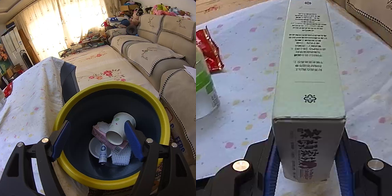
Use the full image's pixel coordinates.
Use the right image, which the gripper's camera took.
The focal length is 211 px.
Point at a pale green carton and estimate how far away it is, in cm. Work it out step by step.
Position in the image: (308, 62)
Edges: (275, 85), (342, 93)
Span in the image = sqrt((342 - 275)^2 + (93 - 85)^2) = 67 px
Physical span: about 2.7 cm
Distance from the camera = focal length * physical span / span in the image = 211 * 2.7 / 67 = 8.5 cm
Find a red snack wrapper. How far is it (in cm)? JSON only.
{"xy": [210, 50], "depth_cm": 26.6}
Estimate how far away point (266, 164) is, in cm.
7.7
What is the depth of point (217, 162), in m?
0.176
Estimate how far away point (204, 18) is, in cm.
141.6
